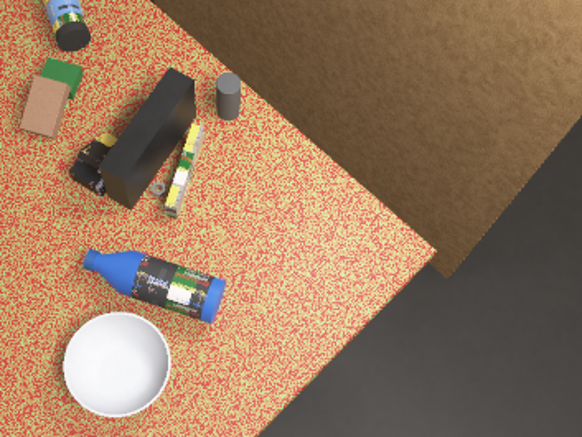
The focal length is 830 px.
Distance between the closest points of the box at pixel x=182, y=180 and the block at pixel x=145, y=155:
1.3 centimetres
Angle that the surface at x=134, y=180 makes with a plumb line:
1°
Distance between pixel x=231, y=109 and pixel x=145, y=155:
16.4 centimetres
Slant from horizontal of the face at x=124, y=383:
1°
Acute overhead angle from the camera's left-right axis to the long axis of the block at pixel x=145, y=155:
60°
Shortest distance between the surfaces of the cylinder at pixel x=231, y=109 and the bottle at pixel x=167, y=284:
25.1 centimetres
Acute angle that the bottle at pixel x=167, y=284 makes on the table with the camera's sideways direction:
18°
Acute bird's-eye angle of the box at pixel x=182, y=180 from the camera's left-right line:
75°
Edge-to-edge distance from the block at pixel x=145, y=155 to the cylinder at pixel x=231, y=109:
3.1 centimetres
